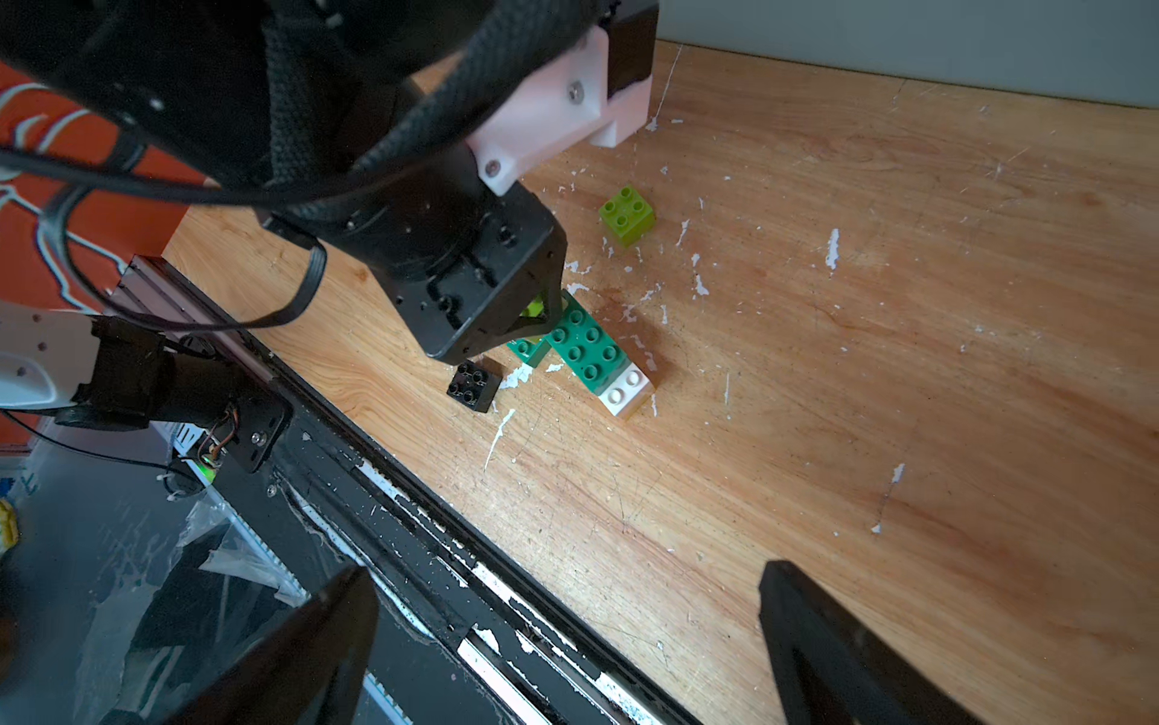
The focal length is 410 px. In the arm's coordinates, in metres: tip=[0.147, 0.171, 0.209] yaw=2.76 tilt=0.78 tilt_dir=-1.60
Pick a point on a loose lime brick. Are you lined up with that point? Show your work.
Loose lime brick: pixel (626, 215)
Where the gripper would land if lowered straight down: (662, 509)
Offset right in the picture ≈ -0.014 m
Offset up in the picture ≈ 0.199 m
Picture right, in the arm's axes = (cos(yaw), sin(yaw)) = (cos(2.76), sin(2.76)) = (-0.928, 0.372)
Picture up, in the arm's axes = (-sin(yaw), cos(yaw)) = (-0.372, -0.928)
Move = offset right · picture right + offset up · picture up = -0.014 · (-0.928, 0.372) + 0.199 · (-0.372, -0.928) = (-0.061, -0.190) m
New position = tip + move = (0.147, 0.171) + (-0.061, -0.190) = (0.086, -0.019) m
Distance to move = √((-0.061)² + (-0.190)²) = 0.200 m
Lined up (within 0.02 m)? 0.200 ≥ 0.02, so no
